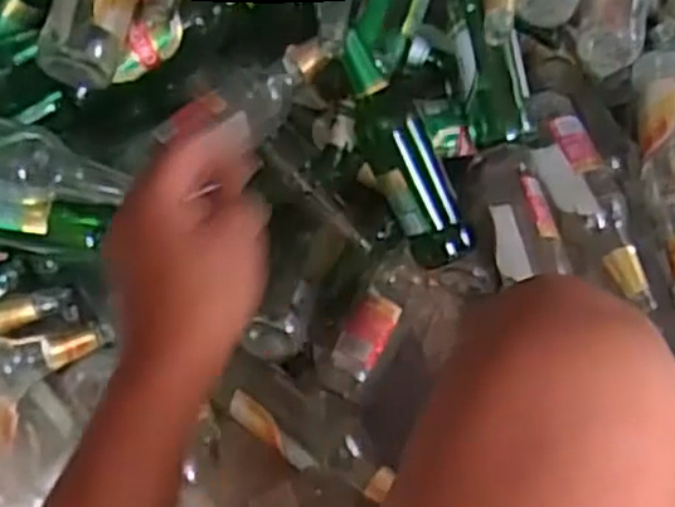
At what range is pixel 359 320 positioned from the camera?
2.855 feet

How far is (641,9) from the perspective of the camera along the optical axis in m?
0.882

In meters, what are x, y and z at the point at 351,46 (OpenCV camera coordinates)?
(0.014, -0.198, 0.804)

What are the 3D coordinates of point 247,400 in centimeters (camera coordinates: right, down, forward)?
(-8.8, 14.4, 83.4)

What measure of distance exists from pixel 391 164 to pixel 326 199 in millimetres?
82

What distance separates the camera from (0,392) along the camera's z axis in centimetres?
81.9

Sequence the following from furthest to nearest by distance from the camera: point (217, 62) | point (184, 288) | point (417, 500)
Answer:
point (217, 62), point (184, 288), point (417, 500)

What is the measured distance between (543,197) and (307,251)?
267 mm

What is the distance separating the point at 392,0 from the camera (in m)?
0.892

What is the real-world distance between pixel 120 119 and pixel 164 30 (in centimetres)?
11.2

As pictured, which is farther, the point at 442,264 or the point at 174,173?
the point at 442,264

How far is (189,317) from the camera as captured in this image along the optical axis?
414 millimetres

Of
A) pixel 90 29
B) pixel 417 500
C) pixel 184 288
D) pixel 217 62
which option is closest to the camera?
pixel 417 500

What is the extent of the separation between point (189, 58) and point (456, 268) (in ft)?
1.145

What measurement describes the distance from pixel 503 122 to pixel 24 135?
0.455 metres

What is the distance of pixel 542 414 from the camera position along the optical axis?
1.087 feet

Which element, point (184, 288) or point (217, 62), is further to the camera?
point (217, 62)

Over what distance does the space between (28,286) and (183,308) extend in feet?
1.601

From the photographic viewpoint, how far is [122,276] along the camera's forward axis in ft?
1.446

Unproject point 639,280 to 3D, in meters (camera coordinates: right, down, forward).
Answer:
(0.294, 0.026, 0.810)

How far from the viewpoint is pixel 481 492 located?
336 mm

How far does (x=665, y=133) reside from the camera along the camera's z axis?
838mm

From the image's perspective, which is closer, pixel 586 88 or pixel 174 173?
pixel 174 173
